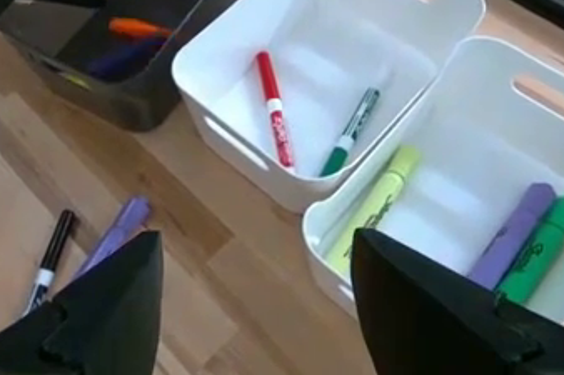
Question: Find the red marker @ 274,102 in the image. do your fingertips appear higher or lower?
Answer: Lower

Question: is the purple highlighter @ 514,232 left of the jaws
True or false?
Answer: False

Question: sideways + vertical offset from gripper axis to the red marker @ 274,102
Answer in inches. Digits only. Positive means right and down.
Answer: (1.5, 2.0)

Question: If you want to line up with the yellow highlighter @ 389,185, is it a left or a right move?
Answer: right

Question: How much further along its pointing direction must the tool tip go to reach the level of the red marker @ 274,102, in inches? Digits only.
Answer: 12.5

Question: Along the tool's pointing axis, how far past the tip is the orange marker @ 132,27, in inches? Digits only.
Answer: 15.2

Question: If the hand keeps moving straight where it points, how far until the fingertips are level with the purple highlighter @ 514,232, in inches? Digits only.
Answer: 8.6

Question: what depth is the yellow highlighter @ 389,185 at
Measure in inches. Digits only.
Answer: 14.9

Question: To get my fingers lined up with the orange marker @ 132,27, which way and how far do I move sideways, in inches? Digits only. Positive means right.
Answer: -3.2

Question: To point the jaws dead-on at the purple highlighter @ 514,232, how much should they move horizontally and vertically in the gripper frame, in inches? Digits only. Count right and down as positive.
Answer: (7.4, 4.4)

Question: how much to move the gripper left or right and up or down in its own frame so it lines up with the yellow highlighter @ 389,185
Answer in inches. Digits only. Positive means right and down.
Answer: (4.5, 3.7)

